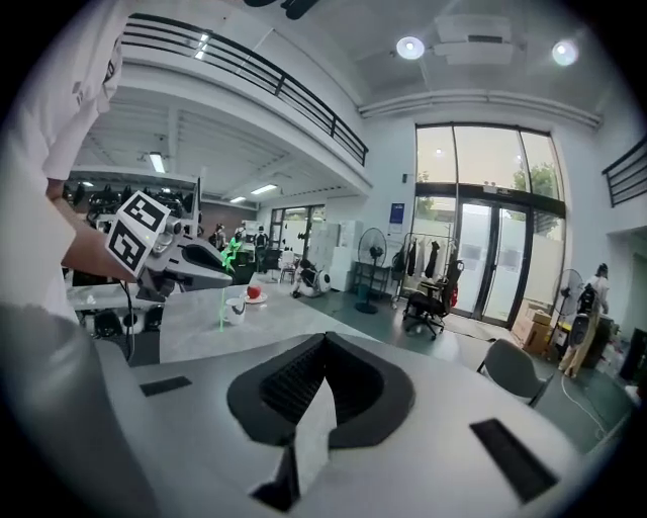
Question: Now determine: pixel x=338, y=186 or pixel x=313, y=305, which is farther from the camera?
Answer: Pixel x=338, y=186.

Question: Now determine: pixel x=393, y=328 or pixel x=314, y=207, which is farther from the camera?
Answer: Pixel x=314, y=207.

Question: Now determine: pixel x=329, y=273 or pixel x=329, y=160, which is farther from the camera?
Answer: Pixel x=329, y=273.

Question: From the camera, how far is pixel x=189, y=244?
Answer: ~0.7 ft.

